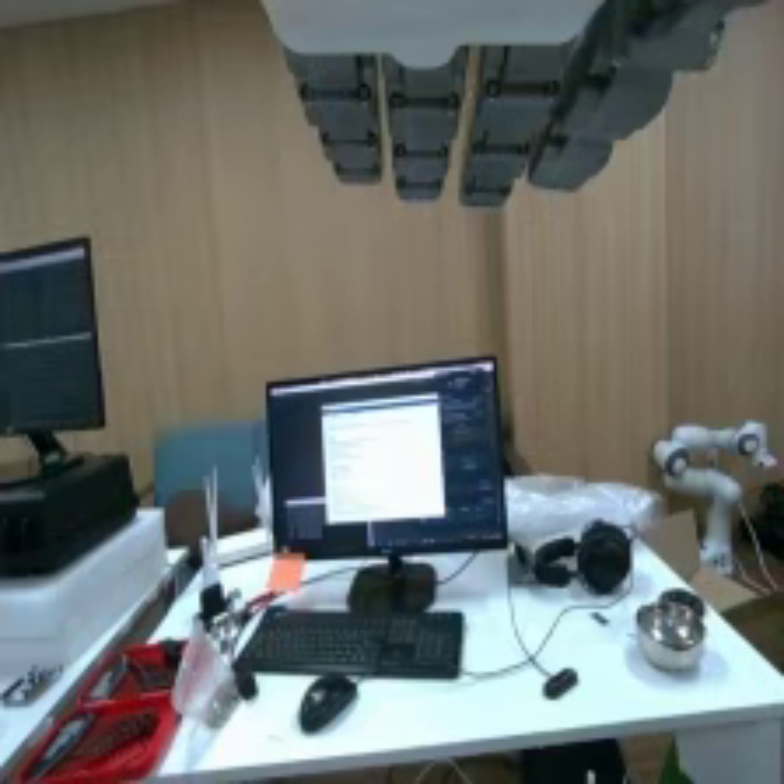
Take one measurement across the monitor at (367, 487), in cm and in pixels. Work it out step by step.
Physical size ~ 53.3 cm
Edges: (275, 494), (502, 479)
Size in pixels = sqrt((502 - 275)**2 + (494 - 479)**2) = 227 px
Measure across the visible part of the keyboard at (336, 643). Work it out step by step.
Physical size ~ 43.9 cm
Edges: (250, 642), (460, 646)
Size in pixels = sqrt((460 - 250)**2 + (646 - 642)**2) = 210 px
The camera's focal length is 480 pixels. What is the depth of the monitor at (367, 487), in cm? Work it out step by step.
Depth = focal length * physical size / size in pixels = 480 * 53.3 / 227 = 112.7 cm
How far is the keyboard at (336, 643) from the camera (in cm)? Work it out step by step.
Depth = focal length * physical size / size in pixels = 480 * 43.9 / 210 = 100.3 cm
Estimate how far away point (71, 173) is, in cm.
283.5
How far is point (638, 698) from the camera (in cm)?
77.7
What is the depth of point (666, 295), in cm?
250.6
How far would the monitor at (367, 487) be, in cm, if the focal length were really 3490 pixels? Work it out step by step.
Depth = focal length * physical size / size in pixels = 3490 * 53.3 / 227 = 819.5 cm
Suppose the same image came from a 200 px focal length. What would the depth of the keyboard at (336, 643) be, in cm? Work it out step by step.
Depth = focal length * physical size / size in pixels = 200 * 43.9 / 210 = 41.8 cm
